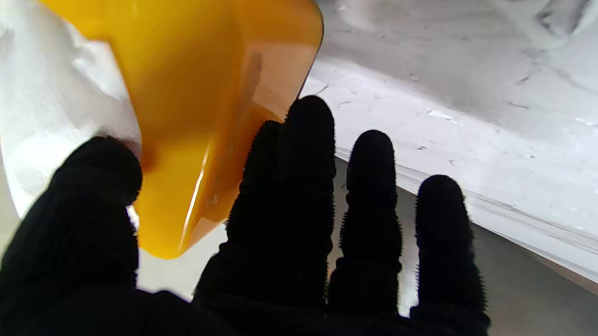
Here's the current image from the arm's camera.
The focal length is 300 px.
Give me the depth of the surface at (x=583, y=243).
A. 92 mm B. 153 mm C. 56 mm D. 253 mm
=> D.
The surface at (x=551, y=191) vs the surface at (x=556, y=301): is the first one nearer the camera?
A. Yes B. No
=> A.
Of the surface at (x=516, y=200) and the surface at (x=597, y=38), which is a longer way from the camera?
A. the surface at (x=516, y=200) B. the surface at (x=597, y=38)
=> A.
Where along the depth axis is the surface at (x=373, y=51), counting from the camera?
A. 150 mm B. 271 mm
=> A.
